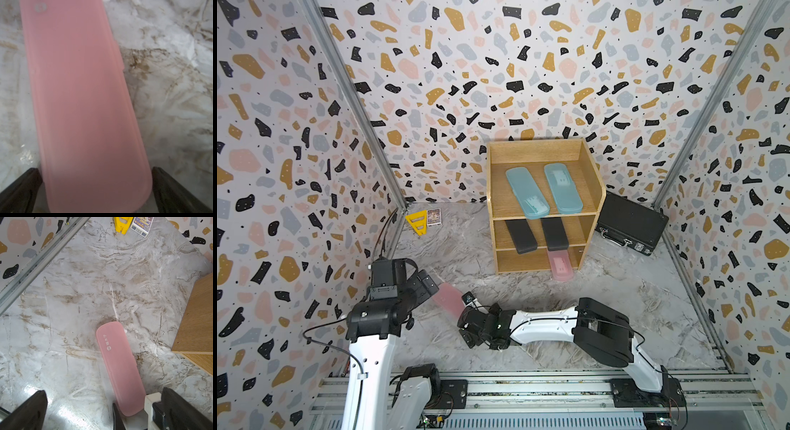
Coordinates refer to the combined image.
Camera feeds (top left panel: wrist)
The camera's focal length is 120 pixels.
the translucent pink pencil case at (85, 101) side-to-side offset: 1.1 centimetres left
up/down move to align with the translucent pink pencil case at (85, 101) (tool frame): 4.3 centimetres up
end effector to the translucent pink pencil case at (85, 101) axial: 3.6 centimetres
